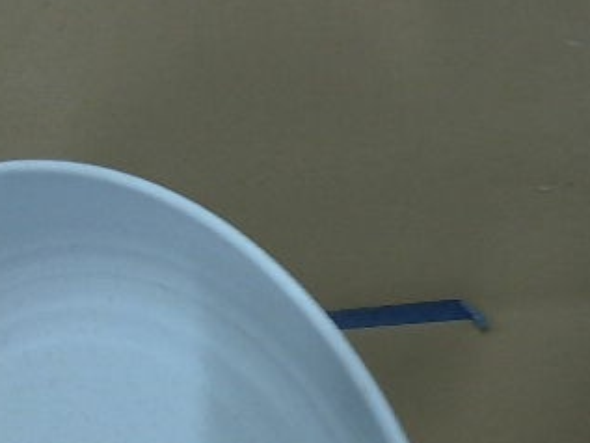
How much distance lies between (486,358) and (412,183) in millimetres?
92

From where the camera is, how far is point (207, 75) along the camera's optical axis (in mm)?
483

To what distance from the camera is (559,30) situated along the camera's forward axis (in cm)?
39.4

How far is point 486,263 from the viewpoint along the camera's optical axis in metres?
0.394

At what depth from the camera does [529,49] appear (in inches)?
15.73

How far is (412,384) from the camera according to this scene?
0.402m

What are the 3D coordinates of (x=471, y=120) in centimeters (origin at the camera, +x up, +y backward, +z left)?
(4.9, -40.8, -8.5)

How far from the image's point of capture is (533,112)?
394 mm

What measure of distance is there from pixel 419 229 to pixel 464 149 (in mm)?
44

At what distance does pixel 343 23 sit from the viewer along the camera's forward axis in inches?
17.65

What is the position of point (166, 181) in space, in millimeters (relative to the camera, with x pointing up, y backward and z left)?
(22, -485, 69)

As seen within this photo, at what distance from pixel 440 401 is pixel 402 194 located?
0.101 meters

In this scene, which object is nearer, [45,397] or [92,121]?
[45,397]

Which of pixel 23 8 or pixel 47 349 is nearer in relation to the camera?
pixel 47 349

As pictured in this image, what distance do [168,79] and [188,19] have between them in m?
0.035

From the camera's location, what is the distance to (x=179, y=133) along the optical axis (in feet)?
1.592

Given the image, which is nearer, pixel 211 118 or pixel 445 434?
pixel 445 434

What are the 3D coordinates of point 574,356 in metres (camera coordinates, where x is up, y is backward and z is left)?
(-0.060, -0.369, -0.124)

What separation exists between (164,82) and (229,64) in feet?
0.138

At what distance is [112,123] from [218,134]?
72mm

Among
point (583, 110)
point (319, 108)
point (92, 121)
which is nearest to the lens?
point (583, 110)

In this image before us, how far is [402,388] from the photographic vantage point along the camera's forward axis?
40.4 centimetres

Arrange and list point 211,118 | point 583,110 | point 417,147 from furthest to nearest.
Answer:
point 211,118
point 417,147
point 583,110
